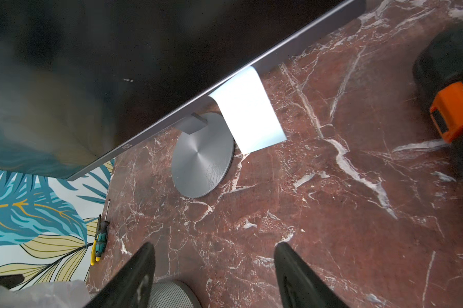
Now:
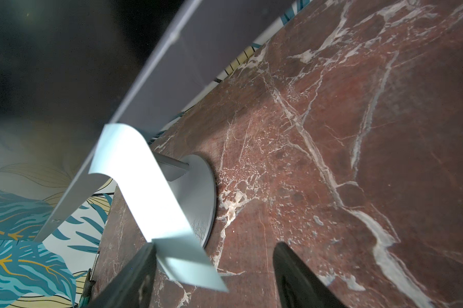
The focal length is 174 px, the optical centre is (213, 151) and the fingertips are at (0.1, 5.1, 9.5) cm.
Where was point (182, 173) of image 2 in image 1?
[201, 127]
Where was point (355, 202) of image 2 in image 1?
[329, 135]
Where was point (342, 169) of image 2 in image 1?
[324, 117]
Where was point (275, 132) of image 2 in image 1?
[282, 95]
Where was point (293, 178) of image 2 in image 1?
[293, 124]
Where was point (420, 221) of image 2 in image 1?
[360, 140]
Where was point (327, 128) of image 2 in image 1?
[318, 93]
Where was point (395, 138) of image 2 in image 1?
[356, 98]
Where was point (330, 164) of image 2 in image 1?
[317, 114]
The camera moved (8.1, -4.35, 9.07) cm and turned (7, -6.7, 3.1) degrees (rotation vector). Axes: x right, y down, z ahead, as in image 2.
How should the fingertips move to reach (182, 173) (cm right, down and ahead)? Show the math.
Match in image 1: (201, 127)
Lens distortion: small
Corrected for the turn = (201, 127) rotated by (-7, 6.7, -3.1) degrees = (221, 149)
Disparity in x = 221 - 182 = 39 px
Pixels from centre = 221 - 213 = 8 px
Depth = (focal length * move right - pixels from centre * move ahead) / disparity = (174 * 8.1 - 8 * 9.07) / 39 = (1409.4 - 72.56) / 39 = 1336.84 / 39 = 34.3 cm
Right of the camera: about -6.2 cm
Down from the camera: about 4.1 cm
Offset = (right, down, depth) - fingertips = (-6.2, 4.1, 34.3) - (0.1, 5.1, 9.5) = (-6.3, -1.0, 24.8) cm
Between the fingers? no
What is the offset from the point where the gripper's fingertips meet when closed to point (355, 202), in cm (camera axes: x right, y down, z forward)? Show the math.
Match in image 1: (329, 135)
Lens distortion: small, but non-square pixels can throw off triangulation
Depth by eye: about 14.9 cm
Right of the camera: about 12.2 cm
Down from the camera: about 4.1 cm
Offset = (right, down, depth) - fingertips = (12.2, 4.1, 14.9) - (0.1, 5.1, 9.5) = (12.1, -1.0, 5.4) cm
Between the fingers? no
